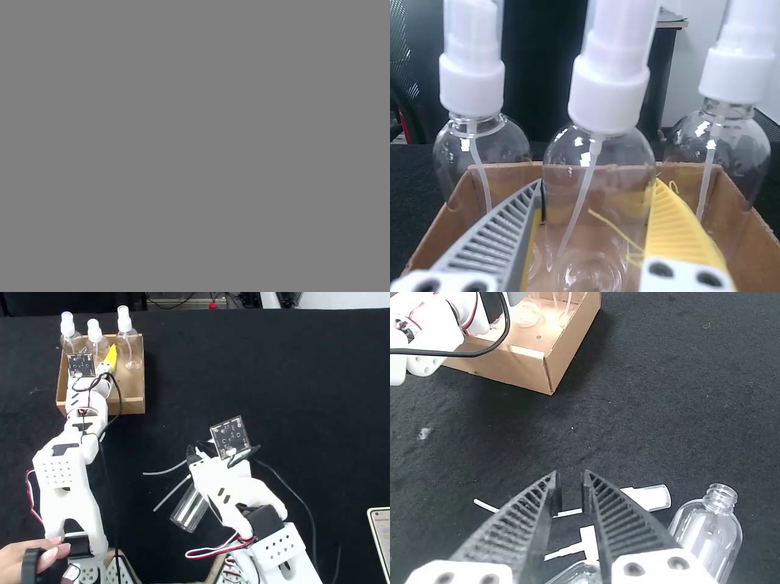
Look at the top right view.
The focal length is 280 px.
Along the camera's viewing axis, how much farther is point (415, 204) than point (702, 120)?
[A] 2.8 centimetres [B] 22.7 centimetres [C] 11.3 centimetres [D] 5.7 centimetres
[C] 11.3 centimetres
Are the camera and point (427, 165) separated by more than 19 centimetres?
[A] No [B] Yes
[B] Yes
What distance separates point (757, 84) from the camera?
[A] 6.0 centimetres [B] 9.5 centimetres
[B] 9.5 centimetres
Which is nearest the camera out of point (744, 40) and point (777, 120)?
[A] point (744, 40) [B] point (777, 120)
[A] point (744, 40)
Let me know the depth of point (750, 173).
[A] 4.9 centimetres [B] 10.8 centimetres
[B] 10.8 centimetres
